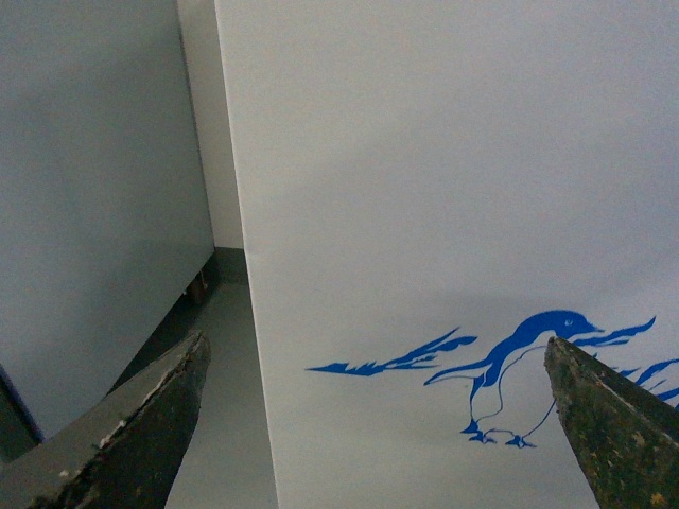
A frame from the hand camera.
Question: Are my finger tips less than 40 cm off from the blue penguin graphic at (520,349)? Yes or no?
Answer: Yes.

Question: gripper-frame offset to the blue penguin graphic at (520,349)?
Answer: Right: 10.7 cm, down: 11.5 cm and forward: 12.8 cm.

